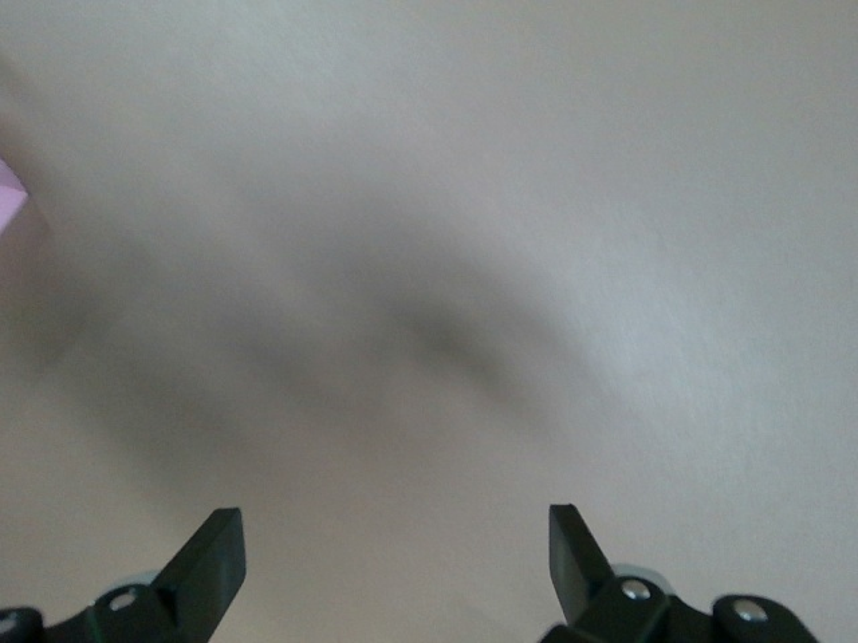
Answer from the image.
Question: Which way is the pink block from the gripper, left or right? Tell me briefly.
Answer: Easy: left.

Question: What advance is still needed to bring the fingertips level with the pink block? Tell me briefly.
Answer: Around 0.221 meters forward.

